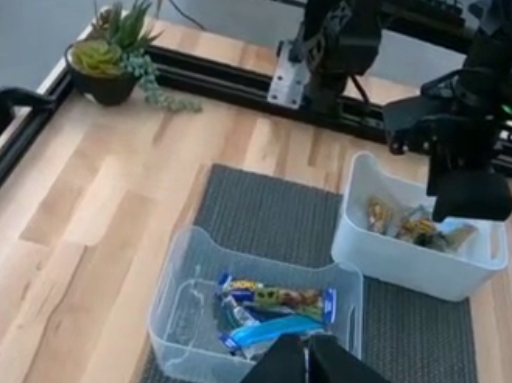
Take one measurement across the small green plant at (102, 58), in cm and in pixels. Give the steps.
Actual size ≈ 6.2 cm
Edge pixels: (72, 58), (120, 58)
Size in pixels = 120 - 72 = 48 px
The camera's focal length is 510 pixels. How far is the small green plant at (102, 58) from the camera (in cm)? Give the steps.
Depth = focal length * actual size / size in pixels = 510 * 6.2 / 48 = 65.9 cm
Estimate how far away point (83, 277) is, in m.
0.55
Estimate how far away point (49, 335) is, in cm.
50.7
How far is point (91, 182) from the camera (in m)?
0.63
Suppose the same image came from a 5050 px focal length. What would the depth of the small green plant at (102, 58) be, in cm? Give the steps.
Depth = focal length * actual size / size in pixels = 5050 * 6.2 / 48 = 652.3 cm
